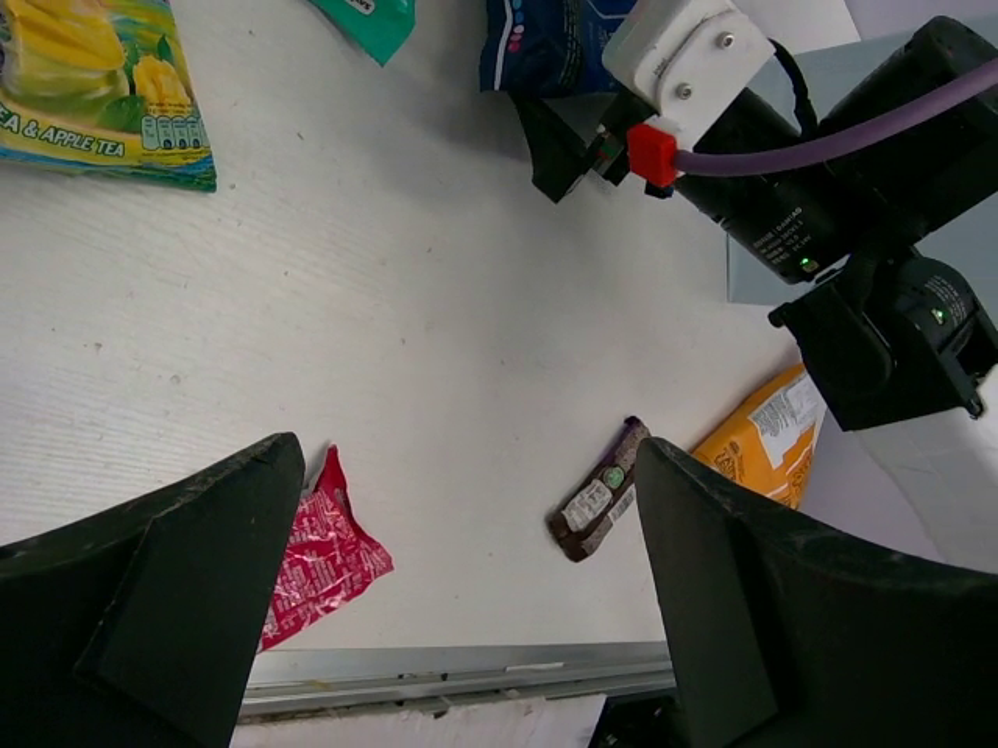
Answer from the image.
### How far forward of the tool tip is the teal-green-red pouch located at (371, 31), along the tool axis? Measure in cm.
23.5 cm along the approach axis.

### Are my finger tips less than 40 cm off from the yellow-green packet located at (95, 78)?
Yep

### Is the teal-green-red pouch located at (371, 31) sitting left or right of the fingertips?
Left!

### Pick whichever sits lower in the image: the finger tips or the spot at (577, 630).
In the image, the spot at (577, 630) appears lower than the finger tips.

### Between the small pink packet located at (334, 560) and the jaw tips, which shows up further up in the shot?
In the shot, the jaw tips appear further up.

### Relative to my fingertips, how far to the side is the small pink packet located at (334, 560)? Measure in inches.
Looks like 3.0 in to the left.

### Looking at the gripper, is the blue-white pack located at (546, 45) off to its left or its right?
For the blue-white pack located at (546, 45), it's right.

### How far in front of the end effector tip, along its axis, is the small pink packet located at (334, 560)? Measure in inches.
Roughly 2.0 in.

